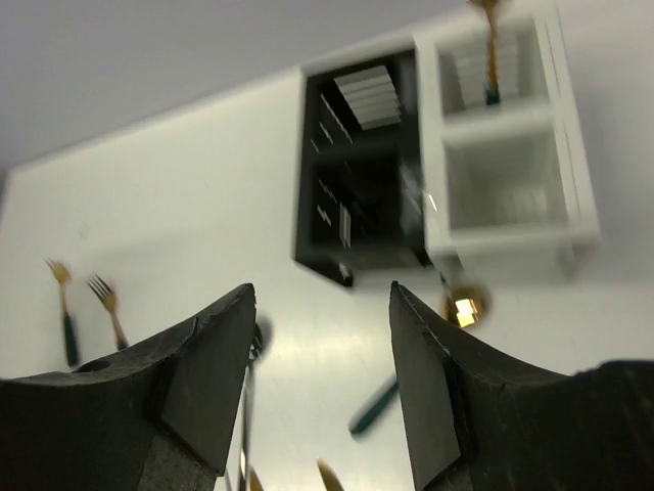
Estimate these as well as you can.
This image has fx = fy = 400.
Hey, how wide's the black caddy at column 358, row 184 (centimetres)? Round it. ~11 centimetres
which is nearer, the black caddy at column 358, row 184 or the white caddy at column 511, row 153 The white caddy
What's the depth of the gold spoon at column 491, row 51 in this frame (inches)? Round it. ~13 inches
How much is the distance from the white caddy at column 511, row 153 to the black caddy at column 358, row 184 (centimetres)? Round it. ~13 centimetres
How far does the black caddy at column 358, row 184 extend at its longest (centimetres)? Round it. ~19 centimetres
